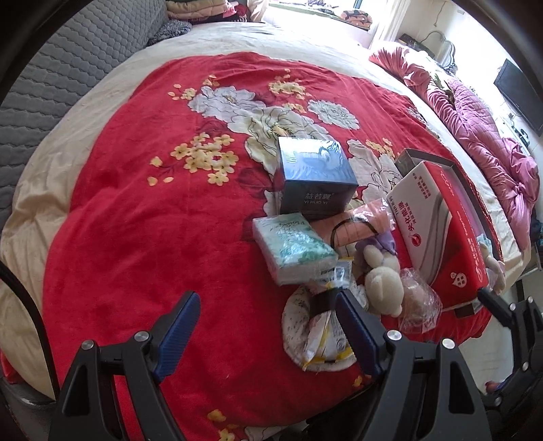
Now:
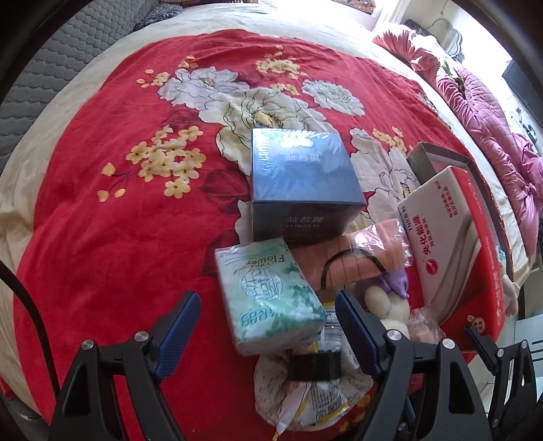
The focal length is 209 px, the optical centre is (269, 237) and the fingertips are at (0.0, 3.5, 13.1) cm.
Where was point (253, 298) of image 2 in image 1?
[287, 241]
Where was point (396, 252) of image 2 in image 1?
[383, 219]
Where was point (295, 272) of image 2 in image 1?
[312, 231]
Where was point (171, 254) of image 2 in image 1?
[216, 224]
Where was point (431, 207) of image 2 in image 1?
[411, 194]
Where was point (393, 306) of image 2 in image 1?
[386, 258]
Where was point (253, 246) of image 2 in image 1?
[281, 216]
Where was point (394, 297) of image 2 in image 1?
[386, 253]
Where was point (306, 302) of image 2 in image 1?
[323, 246]
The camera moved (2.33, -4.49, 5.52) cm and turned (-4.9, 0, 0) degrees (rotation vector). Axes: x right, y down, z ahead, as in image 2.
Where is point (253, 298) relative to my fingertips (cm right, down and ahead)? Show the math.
Same point in image 1: (287, 241)
Lens distortion: small
Corrected for the turn = (287, 241) rotated by (4.9, 0, 0) degrees = (287, 223)
Shift in y = 223 - 298 = -75 px
Pixels from centre = 223 - 237 = -14 px
Depth = (focal length * move down - pixels from centre * move ahead) / shift = (209 * (-4.49) - (-14) * 5.52) / (-75) = (-938.41 - (-77.28)) / (-75) = -861.13 / (-75) = 11.5 cm
Right of the camera = (x - centre x) * depth / focal length = (253 - 269) * 11.5 / 209 = -0.9 cm
Down from the camera = (y - centre y) * depth / focal length = (298 - 237) * 11.5 / 209 = 3.4 cm
Offset = (right, down, depth) - fingertips = (-0.9, 3.4, 11.5) - (0.0, 3.5, 13.1) = (-0.9, -0.1, -1.6) cm
Between the fingers? yes
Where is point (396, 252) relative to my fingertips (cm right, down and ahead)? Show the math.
Same point in image 1: (383, 219)
Lens distortion: too large to triangulate
Depth ~ 13.1 cm
Right of the camera ~ 9.2 cm
Down from the camera ~ 1.1 cm
Offset = (right, down, depth) - fingertips = (9.2, 1.1, 13.1) - (0.0, 3.5, 13.1) = (9.2, -2.4, 0.0) cm
Between the fingers? no
